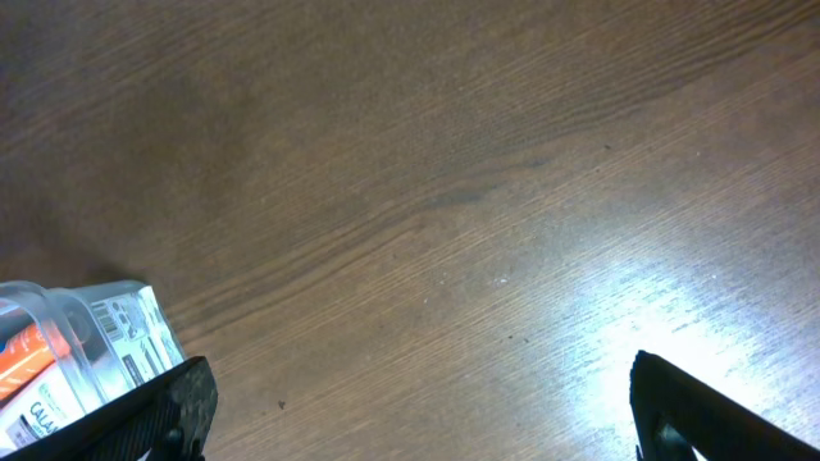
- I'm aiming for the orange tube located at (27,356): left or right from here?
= left
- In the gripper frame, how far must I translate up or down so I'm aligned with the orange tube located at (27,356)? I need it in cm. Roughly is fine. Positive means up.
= -10
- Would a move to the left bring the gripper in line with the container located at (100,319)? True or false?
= True
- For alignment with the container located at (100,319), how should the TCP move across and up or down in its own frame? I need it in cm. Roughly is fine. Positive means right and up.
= [-16, -6]
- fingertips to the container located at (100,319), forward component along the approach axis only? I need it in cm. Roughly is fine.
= 10
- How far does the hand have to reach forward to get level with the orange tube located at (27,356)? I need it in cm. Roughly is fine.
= 12
